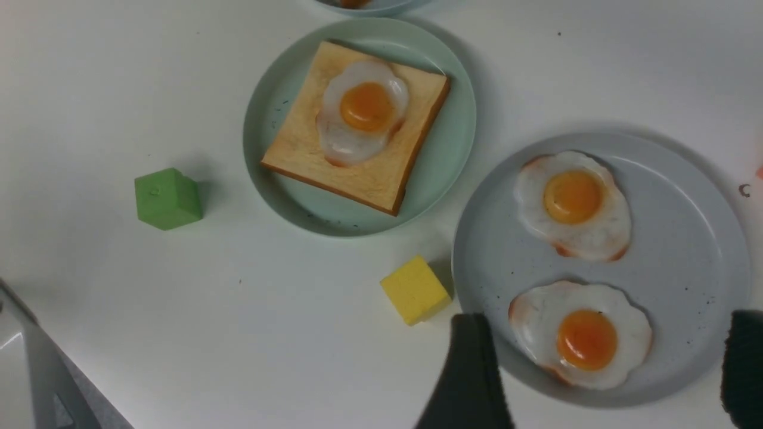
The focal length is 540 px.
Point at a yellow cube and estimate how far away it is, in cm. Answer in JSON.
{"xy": [414, 289], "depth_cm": 36.4}
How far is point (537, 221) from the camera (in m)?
0.388
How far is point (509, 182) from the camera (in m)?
0.399
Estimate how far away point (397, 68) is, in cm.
43.0
